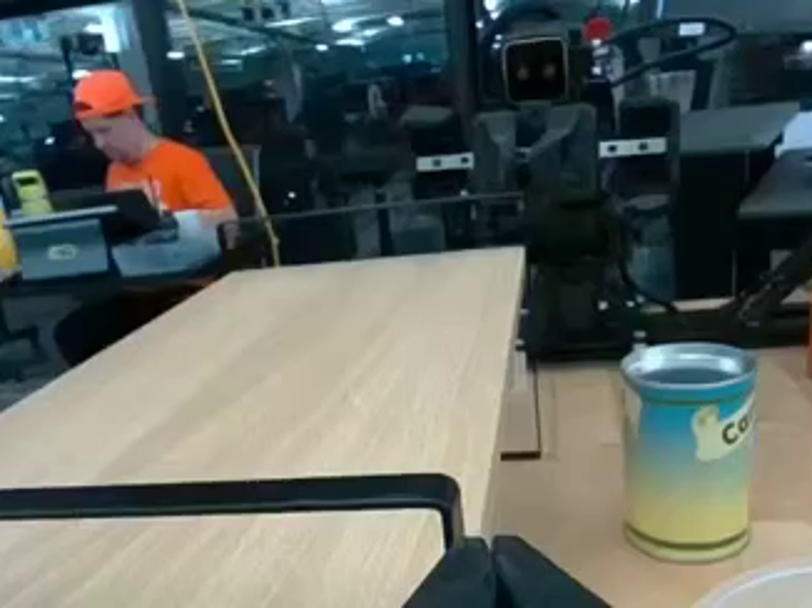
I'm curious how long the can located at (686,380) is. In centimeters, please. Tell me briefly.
Best guess, 11.4 cm.
